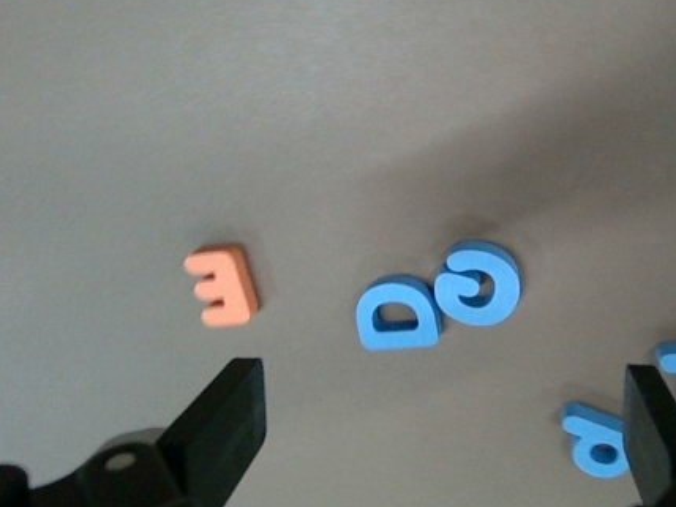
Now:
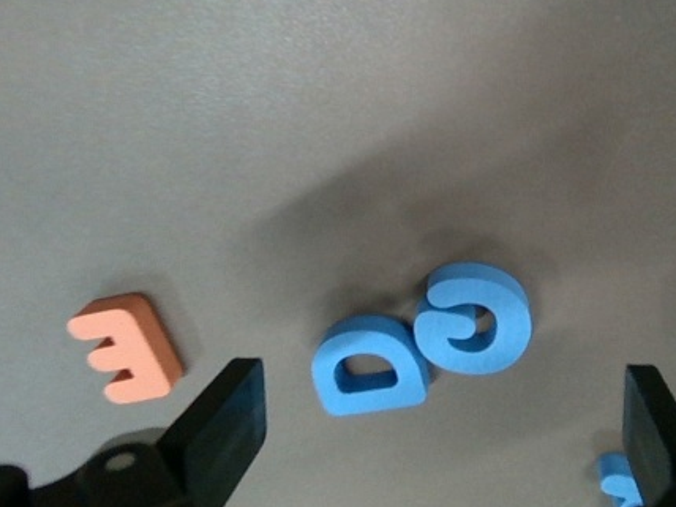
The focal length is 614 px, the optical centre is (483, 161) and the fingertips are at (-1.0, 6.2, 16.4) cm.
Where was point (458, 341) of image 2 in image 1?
[466, 298]
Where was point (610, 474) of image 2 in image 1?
[570, 416]
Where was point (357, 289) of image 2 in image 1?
[396, 253]
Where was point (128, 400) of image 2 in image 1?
[218, 324]
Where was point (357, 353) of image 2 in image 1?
[390, 301]
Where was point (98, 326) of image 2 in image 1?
[206, 264]
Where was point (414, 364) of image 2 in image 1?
[432, 313]
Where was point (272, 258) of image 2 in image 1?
[336, 225]
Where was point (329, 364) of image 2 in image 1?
[369, 308]
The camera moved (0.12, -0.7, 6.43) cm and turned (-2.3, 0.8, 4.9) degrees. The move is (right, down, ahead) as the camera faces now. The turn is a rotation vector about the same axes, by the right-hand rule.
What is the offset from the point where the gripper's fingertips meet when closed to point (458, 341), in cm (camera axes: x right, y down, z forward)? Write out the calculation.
In image 1: (466, 298)
Lens distortion: small
With the camera's turn undone = (466, 298) rotated by (2.3, -0.8, -4.9) degrees = (468, 274)
Shift in y = 274 - 341 = -67 px
Pixels from centre = 274 - 161 = 113 px
Depth = (focal length * move down - pixels from centre * move ahead) / shift = (614 * (-0.7) - 113 * 6.43) / (-67) = (-429.8 - 726.59) / (-67) = -1156.39 / (-67) = 17.3 cm
Right of the camera = (x - centre x) * depth / focal length = (458 - 483) * 17.3 / 614 = -0.7 cm
Down from the camera = (y - centre y) * depth / focal length = (341 - 161) * 17.3 / 614 = 5.1 cm
Offset = (right, down, depth) - fingertips = (-0.7, 5.1, 17.3) - (-1.0, 6.2, 16.4) = (0.3, -1.1, 0.9) cm
Is that point where the fingertips would close? maybe
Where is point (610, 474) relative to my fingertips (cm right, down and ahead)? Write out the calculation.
In image 1: (570, 416)
Lens distortion: small
With the camera's turn undone = (570, 416) rotated by (2.3, -0.8, -4.9) degrees = (580, 379)
Shift in y = 379 - 474 = -95 px
Pixels from centre = 379 - 161 = 218 px
Depth = (focal length * move down - pixels from centre * move ahead) / shift = (614 * (-0.7) - 218 * 6.43) / (-95) = (-429.8 - 1401.74) / (-95) = -1831.54 / (-95) = 19.3 cm
Right of the camera = (x - centre x) * depth / focal length = (610 - 483) * 19.3 / 614 = 4.0 cm
Down from the camera = (y - centre y) * depth / focal length = (474 - 161) * 19.3 / 614 = 9.8 cm
Offset = (right, down, depth) - fingertips = (4.0, 9.8, 19.3) - (-1.0, 6.2, 16.4) = (5.0, 3.6, 2.9) cm
Is that point where the fingertips would close? no
